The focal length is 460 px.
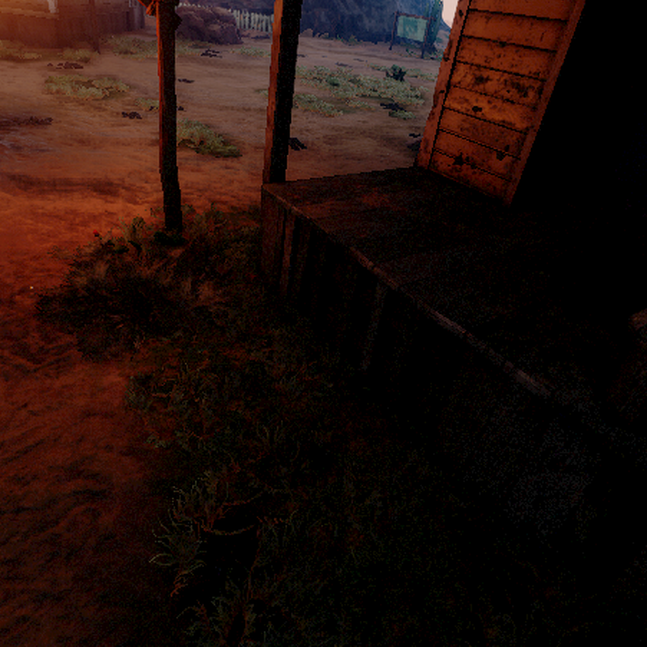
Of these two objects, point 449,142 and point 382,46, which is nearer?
point 449,142

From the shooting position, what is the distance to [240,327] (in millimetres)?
3758

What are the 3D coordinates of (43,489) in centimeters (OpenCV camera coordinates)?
(-150, 87, 254)

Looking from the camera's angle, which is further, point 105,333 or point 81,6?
point 81,6

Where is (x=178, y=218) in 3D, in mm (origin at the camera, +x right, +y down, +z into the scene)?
(-1547, -1134, 4764)

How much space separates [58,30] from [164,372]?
48.9 ft

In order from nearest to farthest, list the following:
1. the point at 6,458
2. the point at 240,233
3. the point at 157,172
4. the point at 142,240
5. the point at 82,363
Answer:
the point at 6,458, the point at 82,363, the point at 142,240, the point at 240,233, the point at 157,172

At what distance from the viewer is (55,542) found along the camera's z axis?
2361 millimetres

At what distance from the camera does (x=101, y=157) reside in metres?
6.59

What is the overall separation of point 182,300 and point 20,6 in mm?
14600

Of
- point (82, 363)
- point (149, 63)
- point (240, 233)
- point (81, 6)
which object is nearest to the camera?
point (82, 363)

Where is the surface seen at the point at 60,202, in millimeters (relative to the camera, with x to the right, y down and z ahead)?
(-3096, -1436, 5215)

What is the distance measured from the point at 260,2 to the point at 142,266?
29586 millimetres

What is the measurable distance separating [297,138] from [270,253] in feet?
18.2

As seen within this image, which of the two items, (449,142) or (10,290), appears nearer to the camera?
(10,290)

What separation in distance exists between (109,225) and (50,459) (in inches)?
119

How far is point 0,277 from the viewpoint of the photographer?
3951mm

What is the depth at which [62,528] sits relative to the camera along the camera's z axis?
2403 millimetres

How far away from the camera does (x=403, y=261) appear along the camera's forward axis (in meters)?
3.02

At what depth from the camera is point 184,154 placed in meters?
7.16

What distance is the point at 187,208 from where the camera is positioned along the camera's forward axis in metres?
5.35

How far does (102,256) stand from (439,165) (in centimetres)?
336

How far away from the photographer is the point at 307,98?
11.8 m
